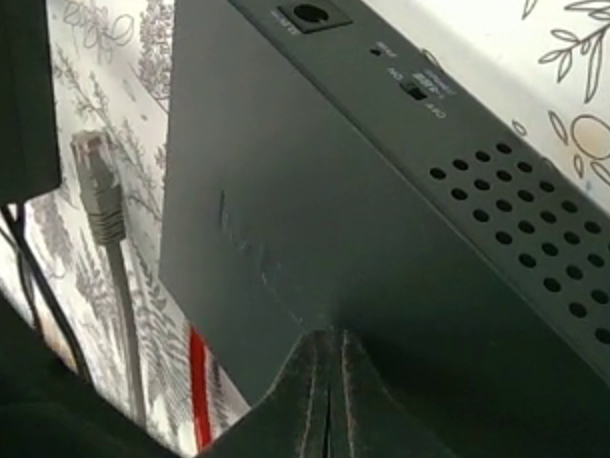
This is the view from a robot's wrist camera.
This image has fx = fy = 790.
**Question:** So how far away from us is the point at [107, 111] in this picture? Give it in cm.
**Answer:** Looks like 28.8cm.

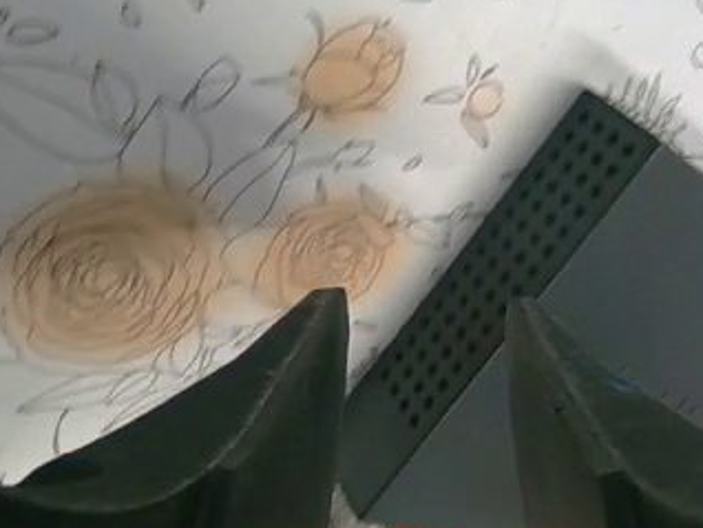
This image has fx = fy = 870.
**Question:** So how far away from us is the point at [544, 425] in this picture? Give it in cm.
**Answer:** Looks like 9.2cm.

